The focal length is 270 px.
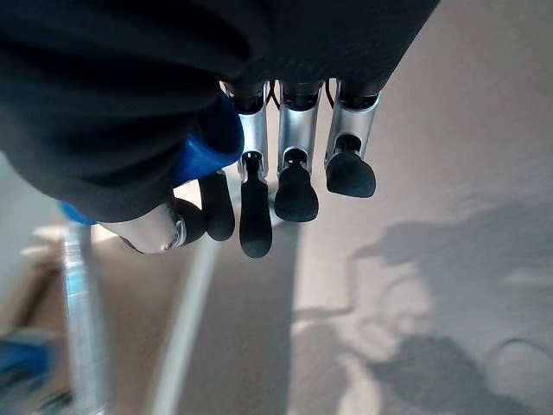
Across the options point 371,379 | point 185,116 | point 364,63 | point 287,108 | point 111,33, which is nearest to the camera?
point 111,33

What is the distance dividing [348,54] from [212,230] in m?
0.089

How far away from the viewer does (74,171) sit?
5.6cm

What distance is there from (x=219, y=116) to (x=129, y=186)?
0.043m

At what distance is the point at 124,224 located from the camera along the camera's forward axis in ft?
0.268

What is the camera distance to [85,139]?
5.2cm

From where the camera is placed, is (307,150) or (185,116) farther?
(307,150)

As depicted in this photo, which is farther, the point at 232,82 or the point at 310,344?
the point at 310,344

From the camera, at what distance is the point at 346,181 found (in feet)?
0.405

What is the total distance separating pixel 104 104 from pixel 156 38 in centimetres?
1.4

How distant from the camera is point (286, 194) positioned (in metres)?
0.132

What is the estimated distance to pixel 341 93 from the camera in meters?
0.121

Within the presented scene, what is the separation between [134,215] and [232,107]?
5.1 centimetres

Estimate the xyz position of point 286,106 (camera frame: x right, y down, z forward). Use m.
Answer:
(0.011, -0.055, 0.133)

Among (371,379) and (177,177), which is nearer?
(177,177)

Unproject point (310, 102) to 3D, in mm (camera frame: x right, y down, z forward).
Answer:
(22, -56, 130)

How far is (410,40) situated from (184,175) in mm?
79

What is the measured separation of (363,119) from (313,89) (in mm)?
27

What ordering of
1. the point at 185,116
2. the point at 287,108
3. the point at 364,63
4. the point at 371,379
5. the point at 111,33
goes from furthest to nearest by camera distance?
the point at 371,379, the point at 287,108, the point at 364,63, the point at 185,116, the point at 111,33

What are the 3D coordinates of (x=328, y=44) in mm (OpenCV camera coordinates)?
(17, -47, 73)

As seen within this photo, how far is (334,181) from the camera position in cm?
12.6

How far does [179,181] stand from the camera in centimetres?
9.5

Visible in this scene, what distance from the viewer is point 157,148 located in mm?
61
